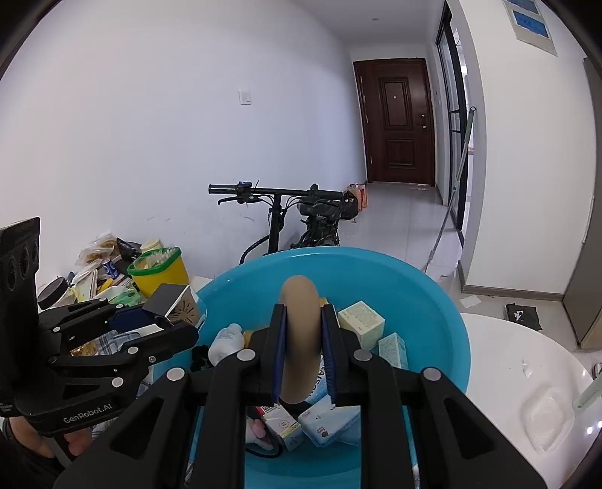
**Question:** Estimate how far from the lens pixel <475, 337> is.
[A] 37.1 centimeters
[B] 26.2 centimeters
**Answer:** B

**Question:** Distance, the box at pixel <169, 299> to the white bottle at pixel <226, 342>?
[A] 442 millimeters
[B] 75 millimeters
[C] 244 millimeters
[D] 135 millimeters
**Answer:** D

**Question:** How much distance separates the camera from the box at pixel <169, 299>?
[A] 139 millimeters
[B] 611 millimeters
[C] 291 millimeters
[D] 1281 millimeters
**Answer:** A

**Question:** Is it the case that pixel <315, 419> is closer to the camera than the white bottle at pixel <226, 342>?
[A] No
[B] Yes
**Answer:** B

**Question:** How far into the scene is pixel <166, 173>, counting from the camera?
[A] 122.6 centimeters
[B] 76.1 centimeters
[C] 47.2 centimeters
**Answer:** B

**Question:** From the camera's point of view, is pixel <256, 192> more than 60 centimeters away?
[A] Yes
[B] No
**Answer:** A

